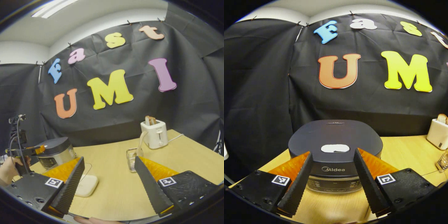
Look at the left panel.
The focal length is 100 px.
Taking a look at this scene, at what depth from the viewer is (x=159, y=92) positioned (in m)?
0.692

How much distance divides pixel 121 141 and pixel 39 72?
1.443 meters

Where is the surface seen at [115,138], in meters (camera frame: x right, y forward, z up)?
(0.033, 0.852, -0.257)

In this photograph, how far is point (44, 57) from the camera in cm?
109.8

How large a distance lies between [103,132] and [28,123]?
89.4cm

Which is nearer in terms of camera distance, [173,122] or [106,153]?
[106,153]

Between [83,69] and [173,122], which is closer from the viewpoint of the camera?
[173,122]

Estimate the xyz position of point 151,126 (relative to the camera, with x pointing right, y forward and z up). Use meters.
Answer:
(0.228, 0.557, -0.088)

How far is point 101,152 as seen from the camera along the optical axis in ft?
2.194

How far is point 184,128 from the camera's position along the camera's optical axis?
2.224 ft

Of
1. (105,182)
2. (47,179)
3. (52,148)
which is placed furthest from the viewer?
(52,148)

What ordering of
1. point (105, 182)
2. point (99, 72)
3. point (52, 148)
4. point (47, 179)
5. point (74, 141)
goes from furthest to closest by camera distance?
1. point (74, 141)
2. point (99, 72)
3. point (52, 148)
4. point (105, 182)
5. point (47, 179)

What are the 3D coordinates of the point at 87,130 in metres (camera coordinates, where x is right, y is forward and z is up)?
(-0.217, 0.894, -0.184)

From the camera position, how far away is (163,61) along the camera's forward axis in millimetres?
637

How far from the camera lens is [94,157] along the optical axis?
61.6 cm

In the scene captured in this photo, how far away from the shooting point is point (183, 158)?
33.8cm

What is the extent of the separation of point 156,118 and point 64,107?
0.867m

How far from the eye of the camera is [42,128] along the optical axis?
3.401 feet

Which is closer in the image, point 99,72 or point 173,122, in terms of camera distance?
point 173,122

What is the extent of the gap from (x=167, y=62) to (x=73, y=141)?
47.89 inches

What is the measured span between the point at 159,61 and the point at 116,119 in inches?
25.49

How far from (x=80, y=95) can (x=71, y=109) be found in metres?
0.175

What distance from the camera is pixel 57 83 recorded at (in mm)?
988
